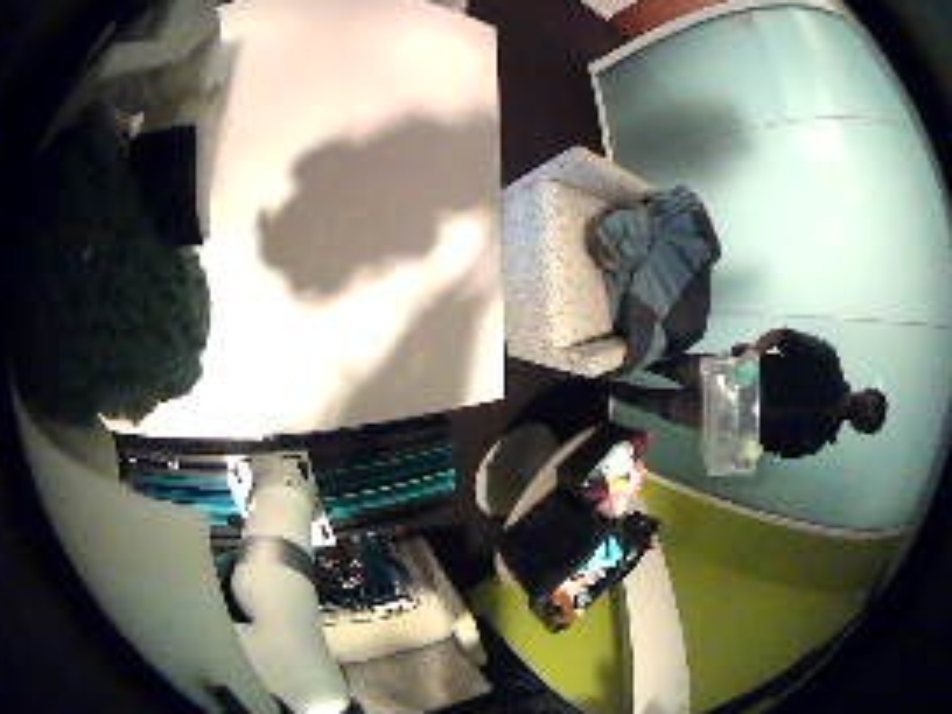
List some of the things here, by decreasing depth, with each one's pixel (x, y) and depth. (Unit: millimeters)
1. blue gray jacket: [656, 257]; 1001 mm
2. white armchair: [554, 295]; 915 mm

